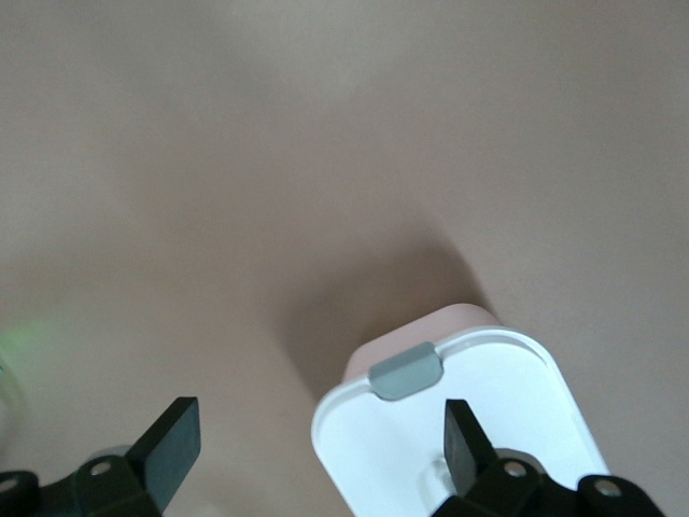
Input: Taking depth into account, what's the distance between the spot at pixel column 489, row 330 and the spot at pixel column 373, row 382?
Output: My estimate is 11.1 cm.
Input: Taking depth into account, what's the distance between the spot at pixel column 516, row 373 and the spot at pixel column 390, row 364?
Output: My estimate is 10.8 cm.
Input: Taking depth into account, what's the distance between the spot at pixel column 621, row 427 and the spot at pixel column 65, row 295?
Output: My estimate is 74.4 cm.
